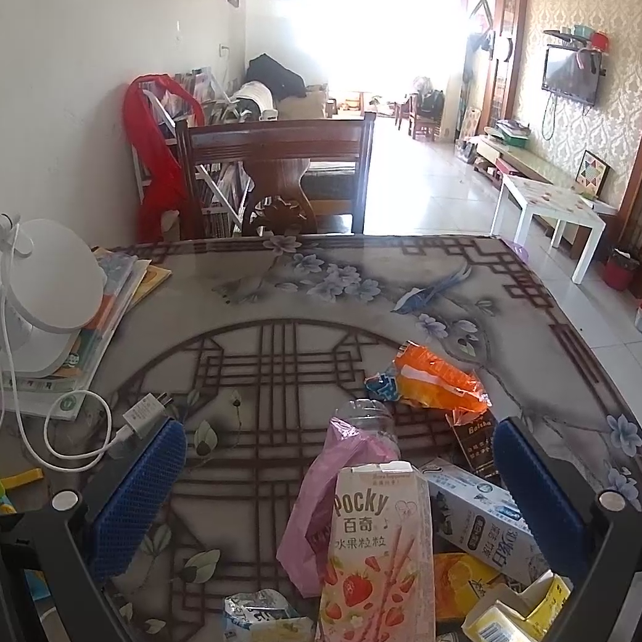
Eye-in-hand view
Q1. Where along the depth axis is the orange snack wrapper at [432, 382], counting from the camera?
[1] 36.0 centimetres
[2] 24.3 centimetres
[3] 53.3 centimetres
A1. 1

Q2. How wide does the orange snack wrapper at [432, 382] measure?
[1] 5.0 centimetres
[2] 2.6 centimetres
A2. 1

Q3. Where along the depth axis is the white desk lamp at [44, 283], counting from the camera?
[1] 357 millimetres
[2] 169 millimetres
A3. 1

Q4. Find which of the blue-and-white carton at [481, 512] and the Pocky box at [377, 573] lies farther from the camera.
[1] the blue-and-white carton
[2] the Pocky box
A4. 1

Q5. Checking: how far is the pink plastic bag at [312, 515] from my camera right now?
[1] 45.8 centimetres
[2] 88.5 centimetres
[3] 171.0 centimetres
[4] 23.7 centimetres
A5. 4

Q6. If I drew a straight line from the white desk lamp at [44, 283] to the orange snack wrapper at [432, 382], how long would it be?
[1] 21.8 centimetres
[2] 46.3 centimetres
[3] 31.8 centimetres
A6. 2

